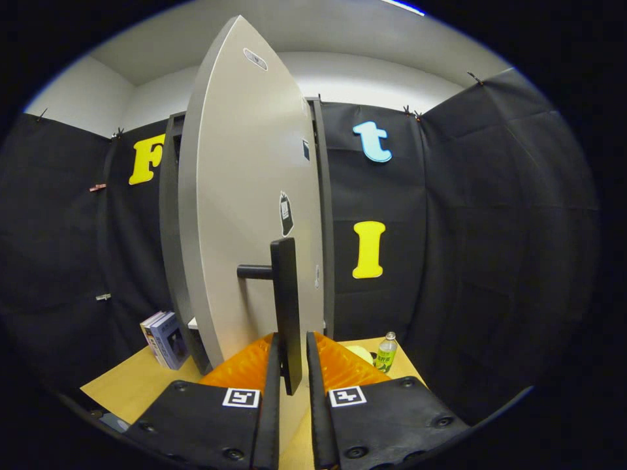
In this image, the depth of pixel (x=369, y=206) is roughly 1.088 m.
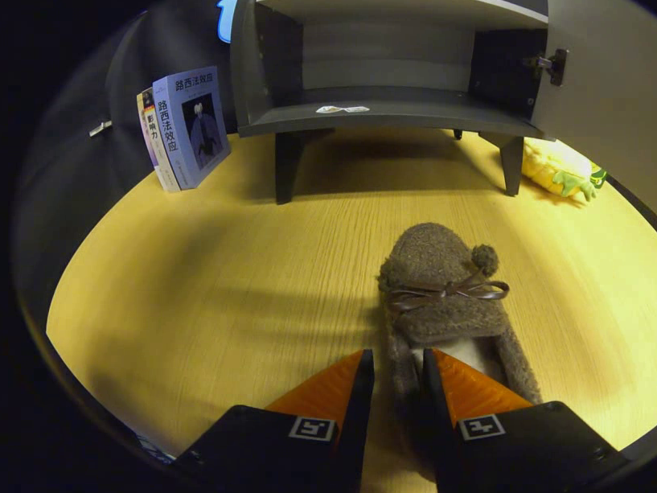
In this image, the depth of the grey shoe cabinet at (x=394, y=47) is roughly 0.354 m.
